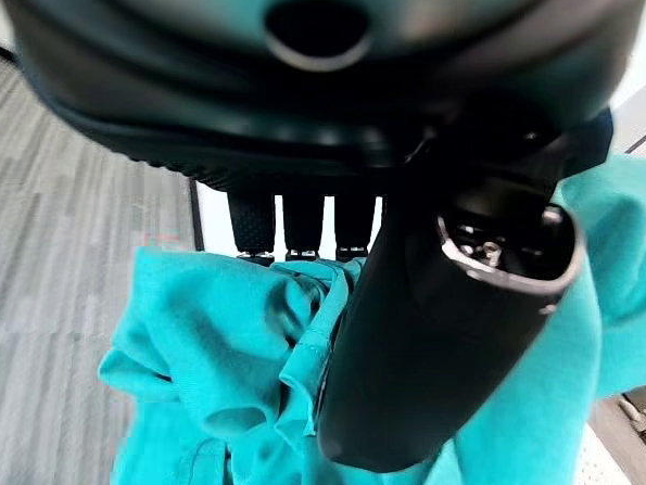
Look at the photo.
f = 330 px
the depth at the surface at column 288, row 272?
0.12 m.
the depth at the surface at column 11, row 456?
0.44 m.
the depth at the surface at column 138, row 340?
0.11 m.
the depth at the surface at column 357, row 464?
0.08 m.
